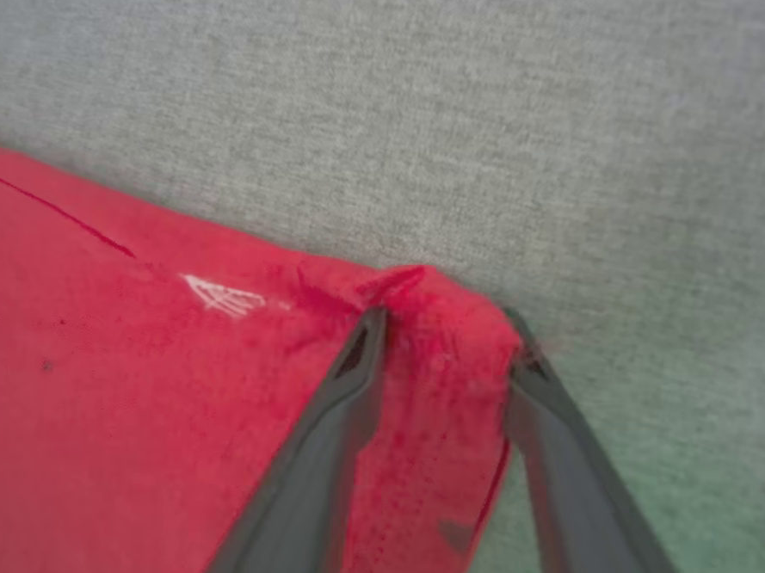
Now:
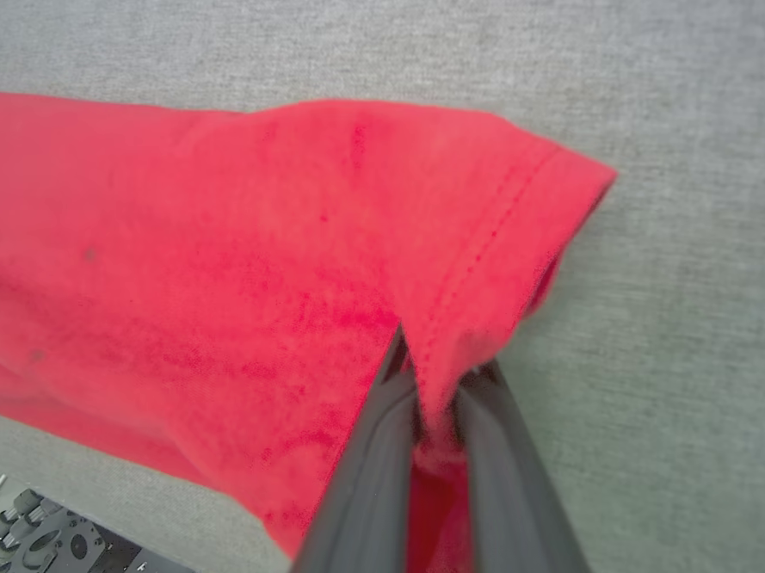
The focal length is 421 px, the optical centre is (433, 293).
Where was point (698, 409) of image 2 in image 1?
out of view
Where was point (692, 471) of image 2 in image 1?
out of view
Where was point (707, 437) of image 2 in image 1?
out of view
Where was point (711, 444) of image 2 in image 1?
out of view
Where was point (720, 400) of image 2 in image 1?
out of view
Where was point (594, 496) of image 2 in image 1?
out of view
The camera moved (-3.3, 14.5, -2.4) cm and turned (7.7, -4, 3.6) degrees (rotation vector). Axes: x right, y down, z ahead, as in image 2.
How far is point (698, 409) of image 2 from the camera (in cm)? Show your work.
Match in image 1: out of view, so can't triangulate
Estimated depth ≈ 10.4 cm
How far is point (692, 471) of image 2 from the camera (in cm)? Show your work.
Match in image 1: out of view, so can't triangulate
Estimated depth ≈ 10.4 cm
